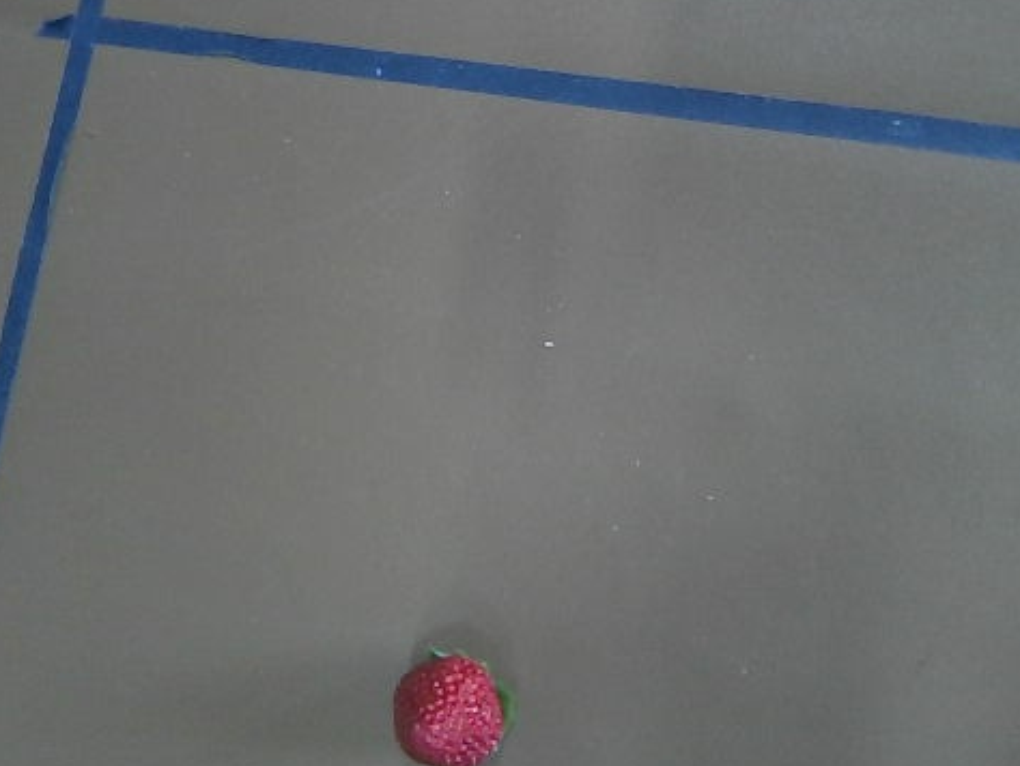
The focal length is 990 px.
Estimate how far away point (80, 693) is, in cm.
32.7
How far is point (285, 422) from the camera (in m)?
0.324
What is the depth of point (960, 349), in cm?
28.6
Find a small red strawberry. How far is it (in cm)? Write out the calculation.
Location: (448, 702)
Endpoints: (395, 693), (505, 730)
Span in the image = sqrt((505 - 395)^2 + (730 - 693)^2) = 116 px
Real span ≈ 3.3 cm
Distance = focal length * real span / span in the image = 990 * 3.3 / 116 = 28.2 cm
